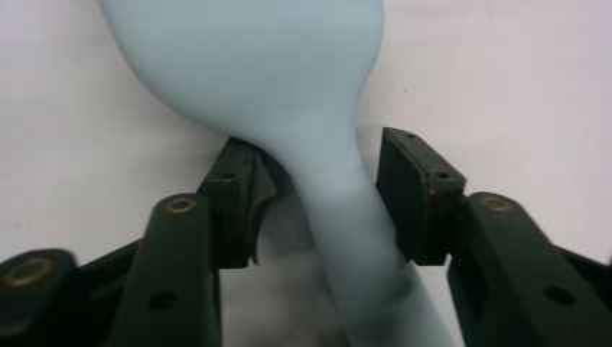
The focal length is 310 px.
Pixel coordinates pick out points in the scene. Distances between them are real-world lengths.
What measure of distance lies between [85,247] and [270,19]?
0.295ft

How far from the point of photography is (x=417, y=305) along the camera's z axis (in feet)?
0.25

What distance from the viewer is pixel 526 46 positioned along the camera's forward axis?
0.397 ft

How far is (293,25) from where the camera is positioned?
7.3cm

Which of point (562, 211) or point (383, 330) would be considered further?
point (562, 211)

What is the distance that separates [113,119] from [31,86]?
0.03 m

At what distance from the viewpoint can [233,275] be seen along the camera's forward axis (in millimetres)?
101

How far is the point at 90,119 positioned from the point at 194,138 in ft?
0.11

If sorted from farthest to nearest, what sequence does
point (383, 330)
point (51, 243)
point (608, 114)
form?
point (608, 114) > point (51, 243) > point (383, 330)

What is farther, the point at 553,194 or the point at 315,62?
the point at 553,194

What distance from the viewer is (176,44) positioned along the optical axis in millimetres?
68

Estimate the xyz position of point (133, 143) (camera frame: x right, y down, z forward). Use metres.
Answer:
(-0.057, -0.010, 0.104)

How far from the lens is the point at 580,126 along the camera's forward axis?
119 millimetres

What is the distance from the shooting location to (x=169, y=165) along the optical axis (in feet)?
0.34

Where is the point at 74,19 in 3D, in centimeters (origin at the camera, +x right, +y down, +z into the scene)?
(-8.0, -5.3, 10.7)

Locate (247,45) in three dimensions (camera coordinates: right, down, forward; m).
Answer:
(-0.013, -0.029, 0.071)

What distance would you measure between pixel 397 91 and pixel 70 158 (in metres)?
0.12

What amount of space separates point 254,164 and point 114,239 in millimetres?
57

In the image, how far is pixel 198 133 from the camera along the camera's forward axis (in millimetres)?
106

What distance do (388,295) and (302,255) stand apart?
0.118ft

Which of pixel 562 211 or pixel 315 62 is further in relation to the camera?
pixel 562 211

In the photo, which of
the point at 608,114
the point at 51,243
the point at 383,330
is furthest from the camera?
the point at 608,114

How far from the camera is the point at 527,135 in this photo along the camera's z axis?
0.12 meters
